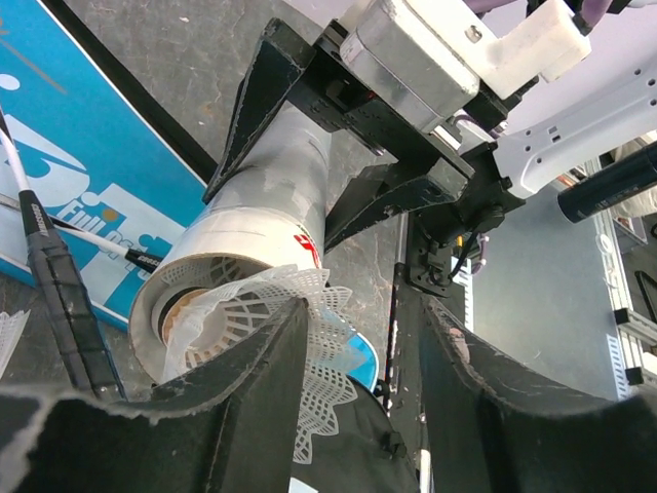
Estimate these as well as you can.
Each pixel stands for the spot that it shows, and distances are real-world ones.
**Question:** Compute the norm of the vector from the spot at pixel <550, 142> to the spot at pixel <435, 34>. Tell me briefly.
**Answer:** It comes to 14.1in.

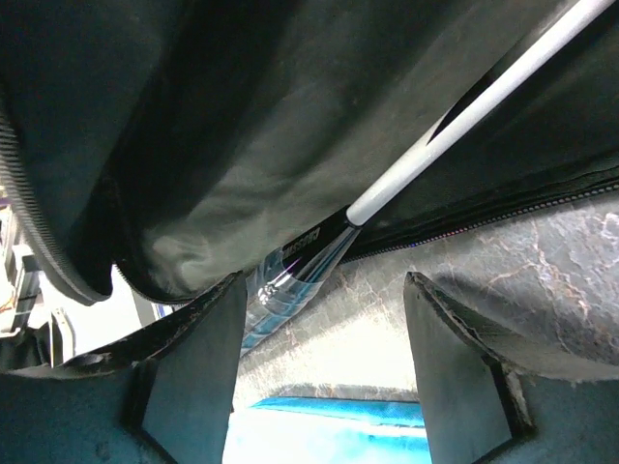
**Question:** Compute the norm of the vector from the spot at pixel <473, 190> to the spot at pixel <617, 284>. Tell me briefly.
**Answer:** It comes to 1.9in.

